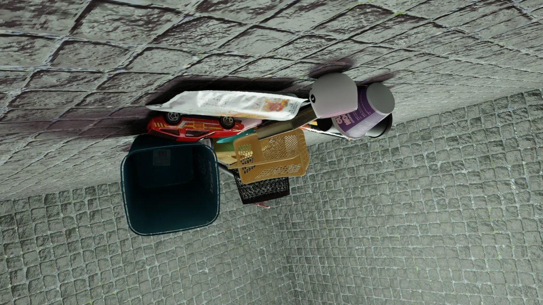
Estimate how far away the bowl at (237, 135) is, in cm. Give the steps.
Opposite edges: (217, 142), (254, 131)
Physical size ≈ 11.0 cm
Apparent size = √((254 - 217)² + (142 - 131)²) = 39 px
Focal length ≈ 390 px
Distance = focal length · physical size / apparent size = 390 · 11.0 / 39 = 110.0 cm
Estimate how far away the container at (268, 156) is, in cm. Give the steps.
Opposite edges: (228, 167), (309, 155)
Physical size ≈ 21.2 cm
Apparent size = √((309 - 228)² + (167 - 155)²) = 82 px
Distance = focal length · physical size / apparent size = 390 · 21.2 / 82 = 100.8 cm
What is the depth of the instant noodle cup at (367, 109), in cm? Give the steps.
Opposite edges: (338, 130), (389, 89)
Physical size ≈ 16.4 cm
Apparent size = √((389 - 338)² + (130 - 89)²) = 65 px
Distance = focal length · physical size / apparent size = 390 · 16.4 / 65 = 98.4 cm
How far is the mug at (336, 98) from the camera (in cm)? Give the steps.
Opposite edges: (309, 95), (357, 95)
Physical size ≈ 9.3 cm
Apparent size = 357 - 309 = 48 px
Distance = focal length · physical size / apparent size = 390 · 9.3 / 48 = 75.6 cm
